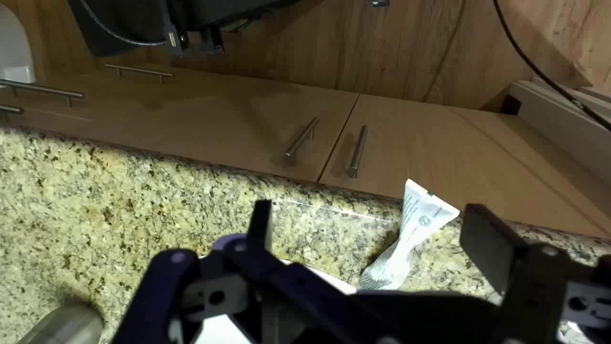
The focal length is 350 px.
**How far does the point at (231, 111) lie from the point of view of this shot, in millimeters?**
591

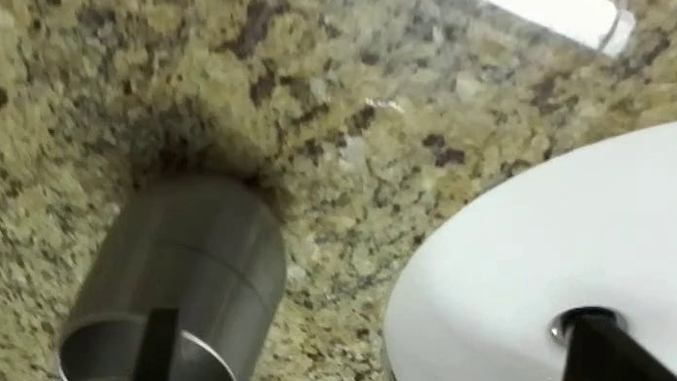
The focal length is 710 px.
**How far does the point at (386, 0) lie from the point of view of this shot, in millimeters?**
293

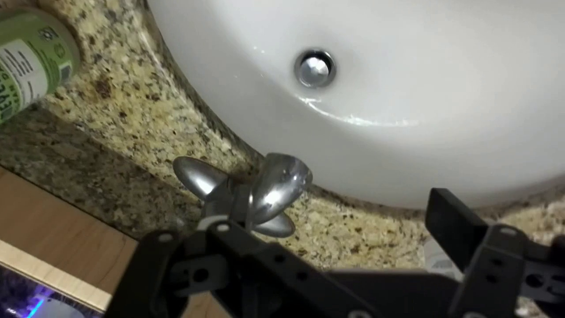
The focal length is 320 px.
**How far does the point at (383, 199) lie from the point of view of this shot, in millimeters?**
351

